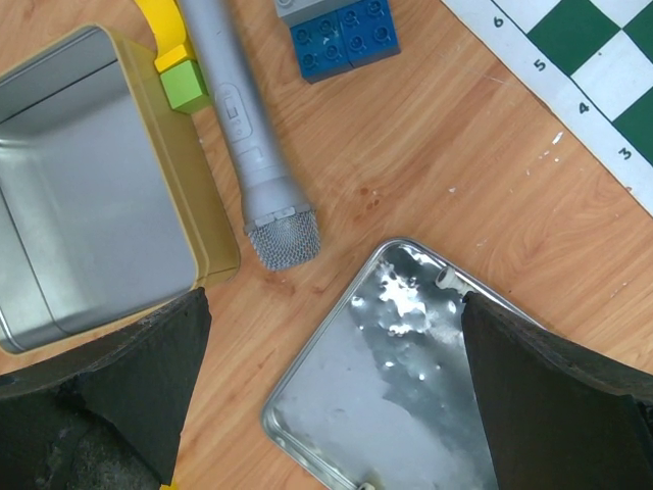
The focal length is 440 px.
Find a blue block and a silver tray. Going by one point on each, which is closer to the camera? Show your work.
Blue block: pixel (365, 20), depth ≈ 26.8 cm
Silver tray: pixel (371, 418), depth ≈ 32.1 cm
Depths: 26.8 < 32.1
Closer to the camera: blue block
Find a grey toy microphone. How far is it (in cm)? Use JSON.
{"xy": [279, 211], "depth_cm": 27.0}
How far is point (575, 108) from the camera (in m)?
0.265
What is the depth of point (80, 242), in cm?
35.5
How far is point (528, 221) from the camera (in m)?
0.281
